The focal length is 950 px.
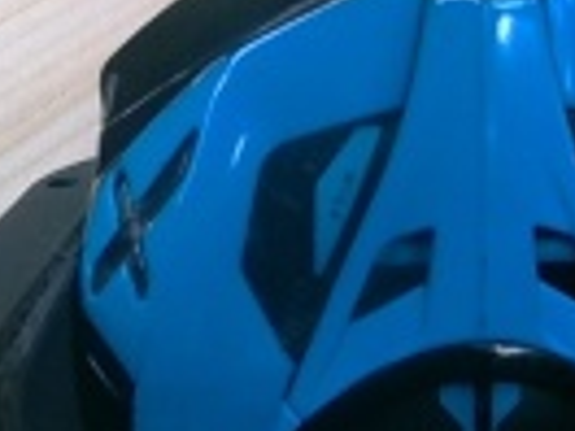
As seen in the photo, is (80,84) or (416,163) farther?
(80,84)

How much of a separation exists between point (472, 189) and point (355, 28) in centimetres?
1.4

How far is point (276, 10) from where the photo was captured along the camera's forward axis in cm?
7.0

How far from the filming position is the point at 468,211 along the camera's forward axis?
2.62 inches

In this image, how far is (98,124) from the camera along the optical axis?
209 mm

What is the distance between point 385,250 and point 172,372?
0.062ft

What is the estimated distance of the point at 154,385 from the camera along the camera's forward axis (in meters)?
0.074

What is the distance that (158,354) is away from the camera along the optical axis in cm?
7.3

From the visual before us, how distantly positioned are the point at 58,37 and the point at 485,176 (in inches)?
6.76

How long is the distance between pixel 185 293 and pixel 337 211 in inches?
0.52

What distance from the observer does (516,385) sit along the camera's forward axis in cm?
6.7

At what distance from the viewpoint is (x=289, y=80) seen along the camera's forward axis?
0.224 feet

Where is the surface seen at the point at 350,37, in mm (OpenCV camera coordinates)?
(5, -13, 67)

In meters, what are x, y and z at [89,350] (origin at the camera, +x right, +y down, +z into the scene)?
(-0.016, 0.011, 0.078)

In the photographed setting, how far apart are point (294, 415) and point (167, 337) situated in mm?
11

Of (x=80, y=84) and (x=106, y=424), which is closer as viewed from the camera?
(x=106, y=424)

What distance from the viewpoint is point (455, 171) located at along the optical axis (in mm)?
66

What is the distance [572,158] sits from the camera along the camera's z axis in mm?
66

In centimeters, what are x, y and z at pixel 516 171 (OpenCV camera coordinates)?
(1.6, -0.3, 6.6)
